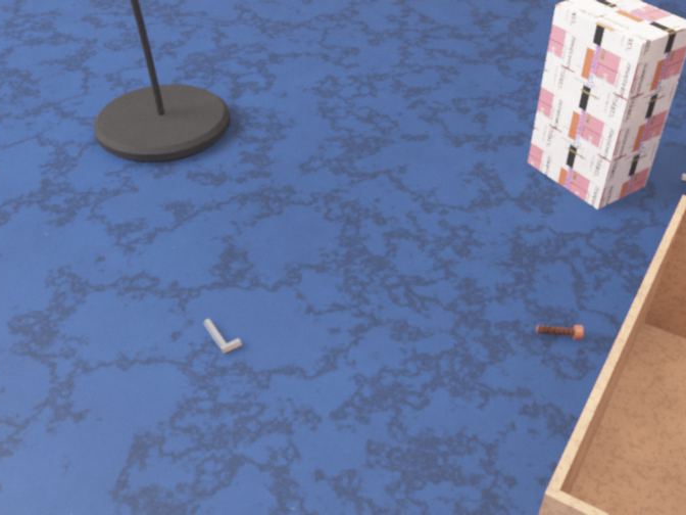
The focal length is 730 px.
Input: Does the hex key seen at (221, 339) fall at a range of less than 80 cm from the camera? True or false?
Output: True
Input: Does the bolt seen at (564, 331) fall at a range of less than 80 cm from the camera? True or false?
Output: True
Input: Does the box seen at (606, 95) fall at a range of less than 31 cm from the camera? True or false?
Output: False
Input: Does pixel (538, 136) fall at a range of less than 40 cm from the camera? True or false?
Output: False
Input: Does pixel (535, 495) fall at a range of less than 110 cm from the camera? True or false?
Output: True
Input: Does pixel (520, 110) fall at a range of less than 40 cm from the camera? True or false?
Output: False
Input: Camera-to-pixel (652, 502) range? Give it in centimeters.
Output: 44.0 cm
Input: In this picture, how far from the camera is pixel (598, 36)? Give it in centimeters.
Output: 59.2 cm
